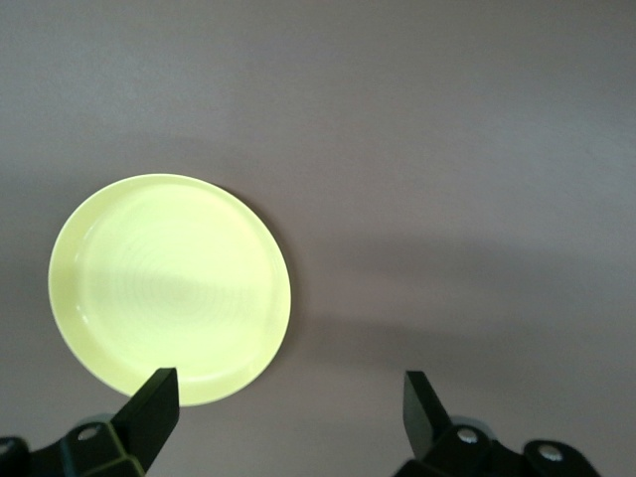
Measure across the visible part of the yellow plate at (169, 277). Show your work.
True span ≈ 18.7 cm
Edges: (49, 264), (289, 311)
Span in pixels = √((289 - 49)² + (311 - 264)²) = 245 px
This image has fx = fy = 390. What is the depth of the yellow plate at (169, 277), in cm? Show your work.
Distance from the camera = focal length · true span / span in pixels = 390 · 18.7 / 245 = 29.8 cm
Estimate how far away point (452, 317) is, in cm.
31.5
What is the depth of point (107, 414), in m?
0.33
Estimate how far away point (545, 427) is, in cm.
33.1
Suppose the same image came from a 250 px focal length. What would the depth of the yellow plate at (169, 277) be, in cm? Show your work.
Distance from the camera = focal length · true span / span in pixels = 250 · 18.7 / 245 = 19.1 cm
